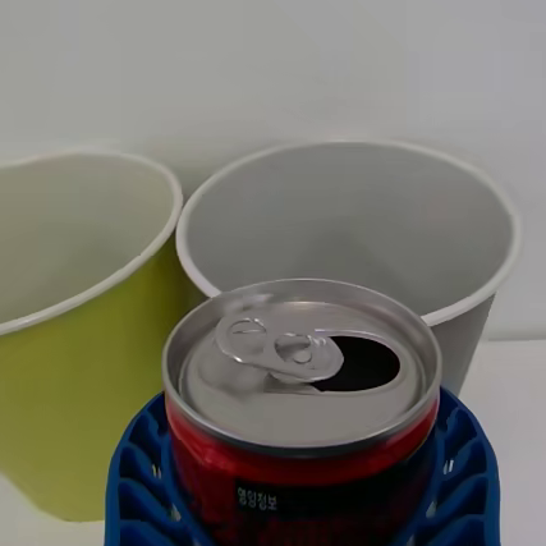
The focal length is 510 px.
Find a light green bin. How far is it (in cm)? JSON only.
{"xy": [73, 357], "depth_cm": 27.7}
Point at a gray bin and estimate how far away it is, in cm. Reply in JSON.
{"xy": [368, 215], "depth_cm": 41.6}
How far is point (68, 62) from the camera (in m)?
0.369
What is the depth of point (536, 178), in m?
0.419
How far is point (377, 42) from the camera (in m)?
0.362
